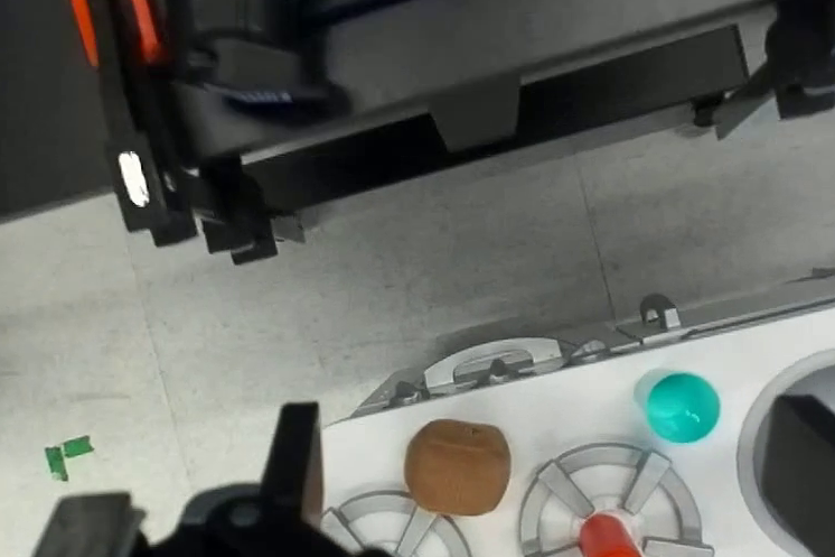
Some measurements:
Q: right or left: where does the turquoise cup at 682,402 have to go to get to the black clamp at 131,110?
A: left
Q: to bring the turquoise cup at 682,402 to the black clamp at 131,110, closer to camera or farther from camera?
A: closer
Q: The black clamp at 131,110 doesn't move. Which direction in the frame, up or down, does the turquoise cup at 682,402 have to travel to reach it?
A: up
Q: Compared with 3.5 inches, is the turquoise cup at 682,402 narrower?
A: yes
